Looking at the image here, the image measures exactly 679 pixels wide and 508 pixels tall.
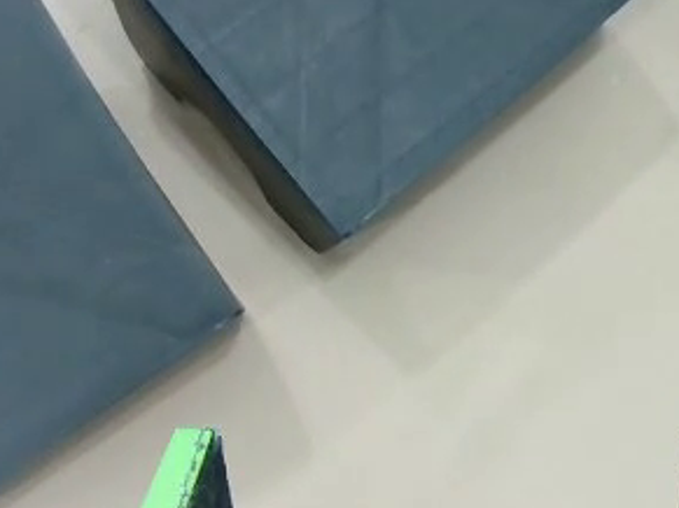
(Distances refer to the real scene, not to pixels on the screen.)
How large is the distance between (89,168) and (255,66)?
89 millimetres

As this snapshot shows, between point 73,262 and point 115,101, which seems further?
point 115,101

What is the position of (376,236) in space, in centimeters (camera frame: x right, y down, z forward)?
(1.9, -0.9, 44.2)

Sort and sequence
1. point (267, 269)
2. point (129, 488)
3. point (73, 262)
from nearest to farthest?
point (73, 262), point (129, 488), point (267, 269)

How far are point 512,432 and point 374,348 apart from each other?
82 millimetres

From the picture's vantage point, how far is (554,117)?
0.458 metres

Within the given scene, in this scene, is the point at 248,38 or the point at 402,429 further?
the point at 402,429

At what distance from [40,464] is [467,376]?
226 mm

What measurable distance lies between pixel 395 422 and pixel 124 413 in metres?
0.138

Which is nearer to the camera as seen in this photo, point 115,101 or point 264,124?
point 264,124

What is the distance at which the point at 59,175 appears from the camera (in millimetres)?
364

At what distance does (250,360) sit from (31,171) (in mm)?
144

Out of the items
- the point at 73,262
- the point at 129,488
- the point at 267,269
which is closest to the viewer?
the point at 73,262

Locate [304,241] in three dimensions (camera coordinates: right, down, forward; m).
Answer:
(-0.019, -0.007, 0.442)

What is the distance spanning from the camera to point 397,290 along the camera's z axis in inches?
17.09

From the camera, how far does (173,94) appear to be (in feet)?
1.520

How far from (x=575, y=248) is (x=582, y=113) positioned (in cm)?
8.0

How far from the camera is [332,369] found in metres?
0.424

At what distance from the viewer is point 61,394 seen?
35.9 centimetres

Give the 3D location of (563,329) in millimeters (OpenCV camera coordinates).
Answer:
(116, 40, 427)

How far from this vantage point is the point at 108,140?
368mm

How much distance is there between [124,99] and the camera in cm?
46.4

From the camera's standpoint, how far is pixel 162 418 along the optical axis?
1.374ft
